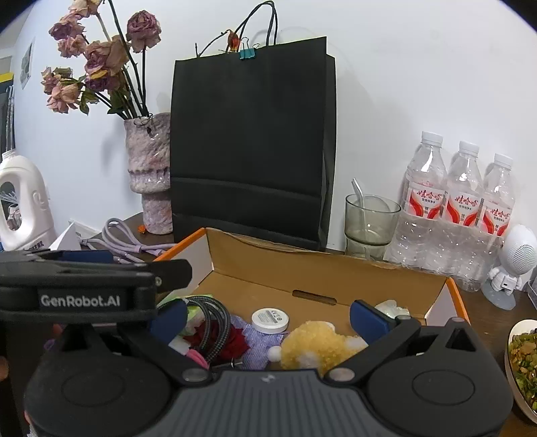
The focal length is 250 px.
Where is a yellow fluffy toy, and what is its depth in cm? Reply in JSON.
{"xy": [315, 346], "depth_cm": 18.7}
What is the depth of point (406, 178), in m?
0.321
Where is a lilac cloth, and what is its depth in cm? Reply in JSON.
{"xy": [258, 340], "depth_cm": 23.7}
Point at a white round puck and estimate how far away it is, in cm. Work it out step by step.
Pixel: (270, 320)
Endpoints: (251, 321), (289, 321)
Apparent size = 289 - 251 = 38 px
True size ≈ 4.1 cm
Distance = focal length * true size / apparent size = 250 * 4.1 / 38 = 27.0 cm
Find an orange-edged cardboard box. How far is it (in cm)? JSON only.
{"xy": [302, 269], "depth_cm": 30.7}
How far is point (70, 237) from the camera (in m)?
0.238
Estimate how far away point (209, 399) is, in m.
0.046
